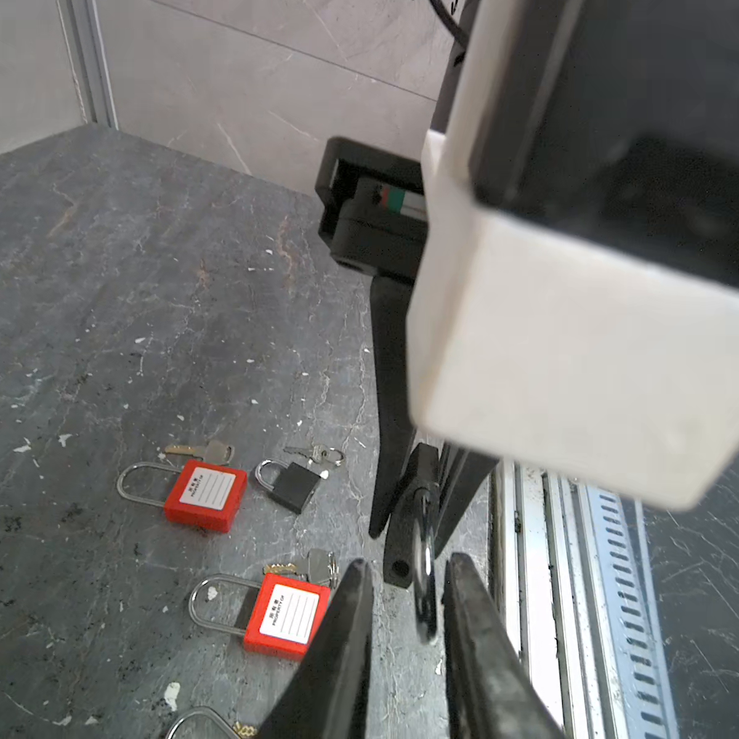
fingertip plane to the small dark padlock seen at (297, 481) (inches)	8
forward gap from the jaw tips along the gripper's pointing direction to the key seen at (219, 452) (inches)	8
